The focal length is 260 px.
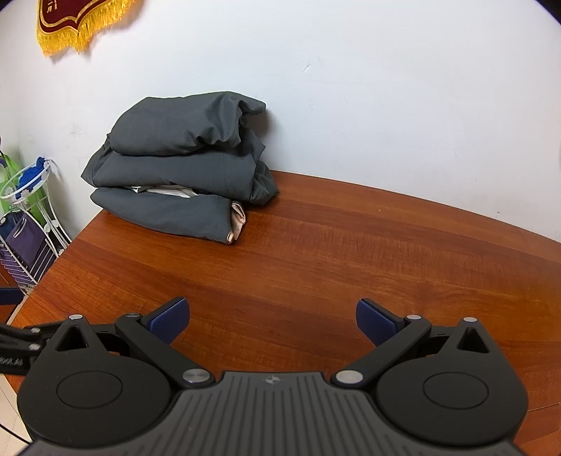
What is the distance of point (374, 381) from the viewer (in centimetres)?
5.2

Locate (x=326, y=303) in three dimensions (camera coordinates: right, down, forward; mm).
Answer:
(80, 96, 360)

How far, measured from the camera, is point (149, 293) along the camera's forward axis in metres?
0.383

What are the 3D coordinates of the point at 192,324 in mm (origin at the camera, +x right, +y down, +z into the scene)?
(-111, 125, 346)

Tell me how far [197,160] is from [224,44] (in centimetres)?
28.2

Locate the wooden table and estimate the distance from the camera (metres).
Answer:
(350, 245), 0.438 metres

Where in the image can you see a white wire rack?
(27, 218)

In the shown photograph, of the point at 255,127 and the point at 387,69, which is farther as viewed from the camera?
the point at 255,127

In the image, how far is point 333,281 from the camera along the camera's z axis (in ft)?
1.266

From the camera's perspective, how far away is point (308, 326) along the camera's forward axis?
0.338 m

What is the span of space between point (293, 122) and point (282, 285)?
1.178ft

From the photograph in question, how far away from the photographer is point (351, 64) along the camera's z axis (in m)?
0.415

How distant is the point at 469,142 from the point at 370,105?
240 millimetres

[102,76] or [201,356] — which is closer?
[201,356]

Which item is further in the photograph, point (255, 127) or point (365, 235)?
point (255, 127)

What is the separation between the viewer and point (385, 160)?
20.78 inches

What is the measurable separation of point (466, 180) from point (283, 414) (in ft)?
2.144

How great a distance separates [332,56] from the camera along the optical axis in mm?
415

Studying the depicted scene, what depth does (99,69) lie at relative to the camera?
1.792 feet
